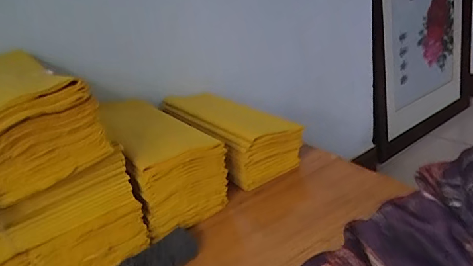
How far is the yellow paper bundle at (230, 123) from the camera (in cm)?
78.8
